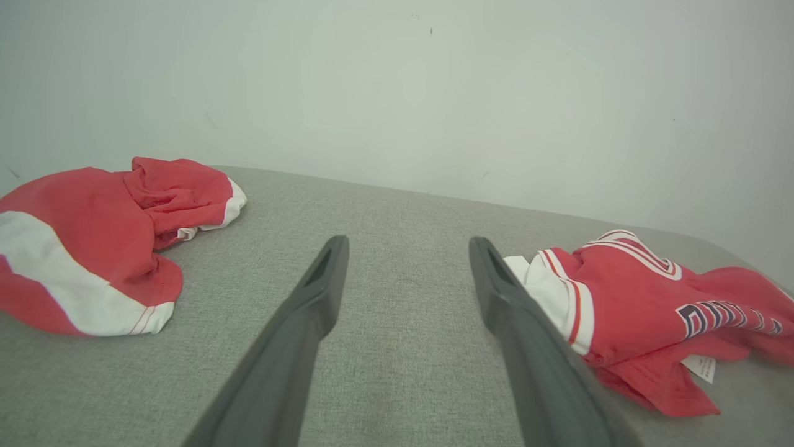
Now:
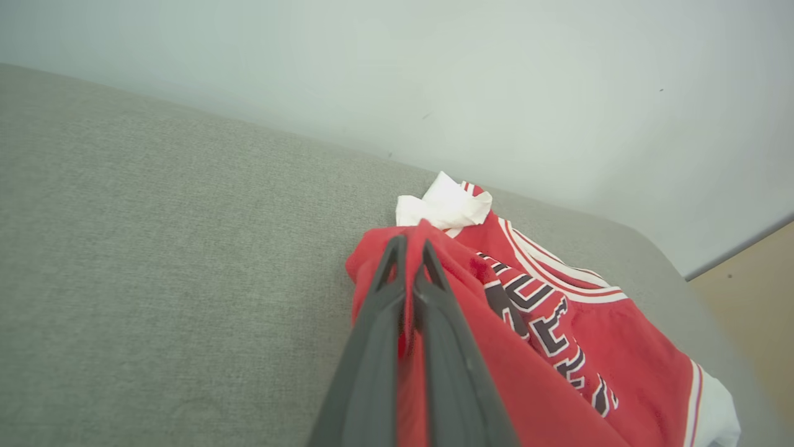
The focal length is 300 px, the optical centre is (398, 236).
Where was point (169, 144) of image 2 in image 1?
[346, 191]
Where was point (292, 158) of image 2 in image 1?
[409, 195]
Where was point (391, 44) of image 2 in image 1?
[454, 127]
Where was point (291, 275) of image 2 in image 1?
[431, 240]
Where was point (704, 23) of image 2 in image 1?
[689, 61]
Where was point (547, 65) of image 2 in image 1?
[570, 118]
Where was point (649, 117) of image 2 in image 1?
[675, 138]
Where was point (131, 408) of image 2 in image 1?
[375, 281]
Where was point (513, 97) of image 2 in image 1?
[551, 145]
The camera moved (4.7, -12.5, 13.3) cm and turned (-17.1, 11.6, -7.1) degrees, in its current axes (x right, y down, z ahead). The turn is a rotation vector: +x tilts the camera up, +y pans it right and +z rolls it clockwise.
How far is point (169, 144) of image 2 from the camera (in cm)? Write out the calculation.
Match in image 1: (346, 191)
Lens distortion: too large to triangulate
Depth ≈ 24.0 cm
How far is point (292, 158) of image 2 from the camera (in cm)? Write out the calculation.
Match in image 1: (409, 195)
Lens distortion: small
Corrected for the turn = (409, 195) rotated by (17.1, -11.6, 7.1) degrees = (357, 94)
Disparity in x = 357 - 292 = 65 px
Pixels from centre = 357 - 398 = -41 px
Depth = (focal length · move right - pixels from centre · move ahead) / disparity = (300 · 4.7 - (-41) · 13.3) / 65 = (1410 - (-545.3)) / 65 = 1955.3 / 65 = 30.1 cm
